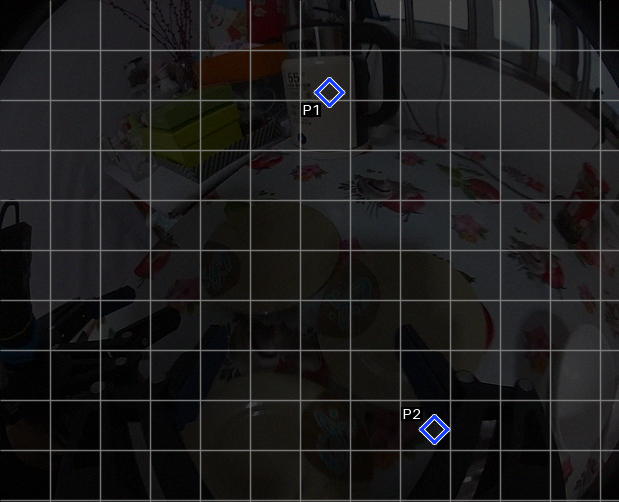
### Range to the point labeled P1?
28 centimetres

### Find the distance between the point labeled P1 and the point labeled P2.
41 centimetres

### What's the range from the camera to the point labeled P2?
13 centimetres

